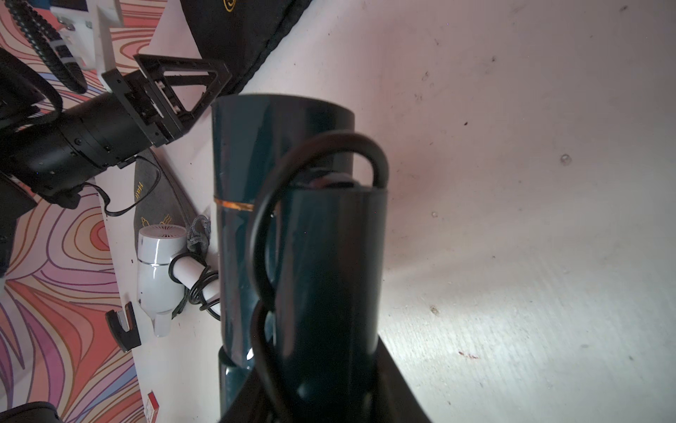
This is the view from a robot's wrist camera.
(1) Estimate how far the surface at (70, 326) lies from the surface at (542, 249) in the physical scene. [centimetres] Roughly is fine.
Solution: ~95 cm
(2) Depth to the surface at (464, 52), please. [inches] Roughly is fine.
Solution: ~7 in
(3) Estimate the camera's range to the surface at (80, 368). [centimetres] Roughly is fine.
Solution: ~59 cm
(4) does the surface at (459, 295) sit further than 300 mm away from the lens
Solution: no
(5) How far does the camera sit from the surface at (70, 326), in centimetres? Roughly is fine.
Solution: ~61 cm
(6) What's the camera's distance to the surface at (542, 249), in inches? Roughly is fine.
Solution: ~6 in
